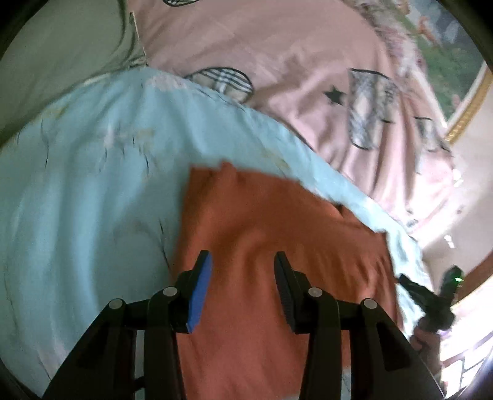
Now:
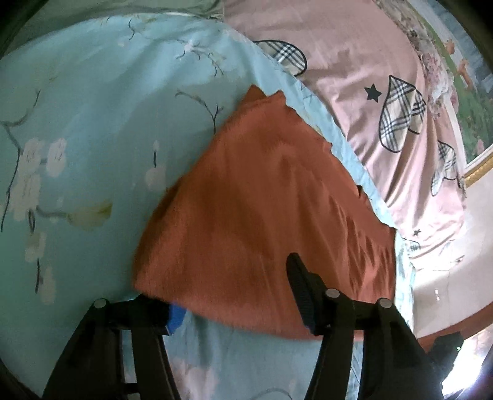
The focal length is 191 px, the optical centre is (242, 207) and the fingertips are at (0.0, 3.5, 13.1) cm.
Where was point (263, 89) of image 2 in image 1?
[207, 158]
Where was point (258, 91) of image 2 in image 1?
[202, 172]
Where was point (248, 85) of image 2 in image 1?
[188, 163]
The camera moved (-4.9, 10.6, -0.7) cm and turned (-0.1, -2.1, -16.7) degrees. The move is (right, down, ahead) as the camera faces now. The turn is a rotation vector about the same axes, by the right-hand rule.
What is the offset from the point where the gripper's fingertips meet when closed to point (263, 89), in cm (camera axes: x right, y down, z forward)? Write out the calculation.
In image 1: (207, 158)
Lens distortion: too large to triangulate
Depth ≈ 26.2 cm
Right of the camera ≈ 3.4 cm
Down from the camera ≈ -18.9 cm
Offset = (right, down, depth) − fingertips = (3.4, -18.9, 26.2) − (0.0, 3.5, 13.1) = (3.4, -22.4, 13.1) cm
Between the fingers? no
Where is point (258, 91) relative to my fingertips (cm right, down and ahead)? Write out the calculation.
In image 1: (202, 172)
Lens distortion: too large to triangulate
Depth ≈ 22.8 cm
Right of the camera ≈ 2.2 cm
Down from the camera ≈ -16.0 cm
Offset = (right, down, depth) − fingertips = (2.2, -16.0, 22.8) − (0.0, 3.5, 13.1) = (2.2, -19.5, 9.7) cm
Between the fingers? no
